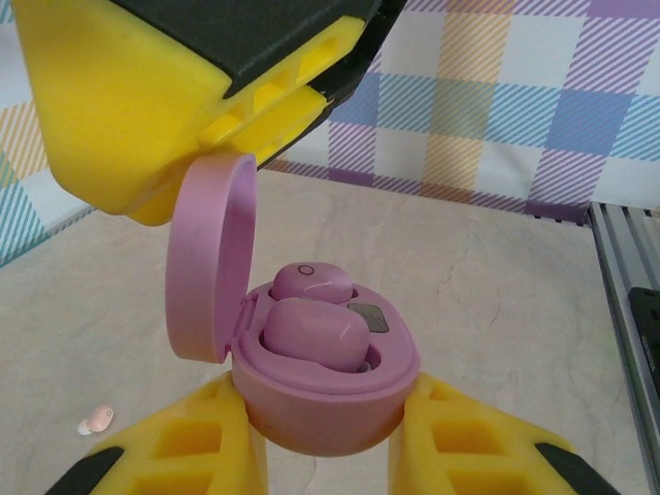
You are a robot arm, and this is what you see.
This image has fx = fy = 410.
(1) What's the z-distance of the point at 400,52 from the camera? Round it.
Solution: Roughly 24 inches.
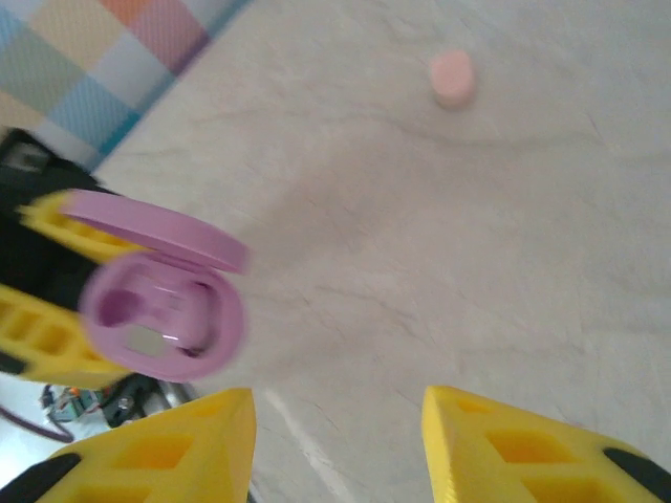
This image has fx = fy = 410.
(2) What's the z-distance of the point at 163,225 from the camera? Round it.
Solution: Roughly 4 inches.
